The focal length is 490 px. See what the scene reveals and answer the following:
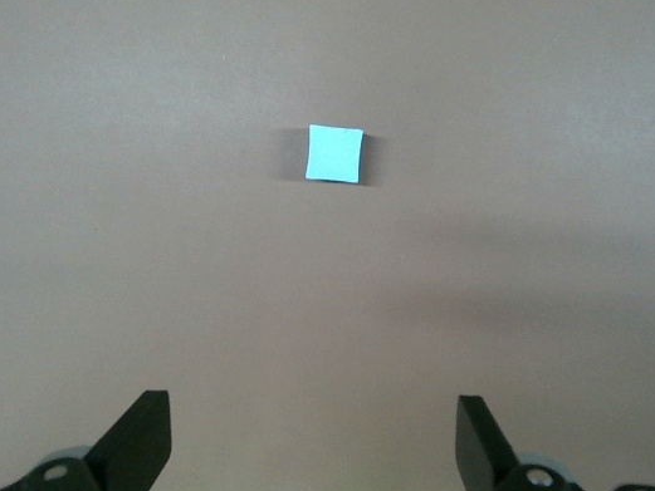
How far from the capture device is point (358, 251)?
62.4 centimetres

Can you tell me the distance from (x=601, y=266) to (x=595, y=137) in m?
0.17

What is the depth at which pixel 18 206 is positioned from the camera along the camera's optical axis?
0.63 metres

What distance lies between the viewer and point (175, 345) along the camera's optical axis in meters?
0.66

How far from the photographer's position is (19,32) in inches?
23.30

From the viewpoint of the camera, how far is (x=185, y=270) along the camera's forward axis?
0.64 metres

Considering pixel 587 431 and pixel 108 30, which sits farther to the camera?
pixel 587 431

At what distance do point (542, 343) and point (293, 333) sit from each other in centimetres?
33.0

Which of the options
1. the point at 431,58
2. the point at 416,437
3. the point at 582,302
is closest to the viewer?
the point at 431,58

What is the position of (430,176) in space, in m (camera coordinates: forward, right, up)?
(0.604, 0.129, 0.086)

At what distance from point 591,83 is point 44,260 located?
72.5 cm

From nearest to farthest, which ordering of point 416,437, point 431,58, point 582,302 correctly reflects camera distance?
point 431,58, point 582,302, point 416,437

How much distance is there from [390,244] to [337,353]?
0.531ft

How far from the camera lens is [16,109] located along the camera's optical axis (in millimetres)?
608

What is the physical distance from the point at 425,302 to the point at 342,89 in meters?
0.29

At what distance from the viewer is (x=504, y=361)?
641 mm

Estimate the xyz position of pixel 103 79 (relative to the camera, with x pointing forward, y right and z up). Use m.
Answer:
(0.598, -0.273, 0.203)

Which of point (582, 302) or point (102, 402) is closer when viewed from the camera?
point (582, 302)

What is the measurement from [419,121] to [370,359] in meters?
0.32

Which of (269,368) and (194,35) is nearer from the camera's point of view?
(194,35)

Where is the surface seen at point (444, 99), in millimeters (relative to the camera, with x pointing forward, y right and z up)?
(587, 143, 178)

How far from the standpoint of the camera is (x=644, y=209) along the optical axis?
601mm

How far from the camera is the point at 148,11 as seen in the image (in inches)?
22.91
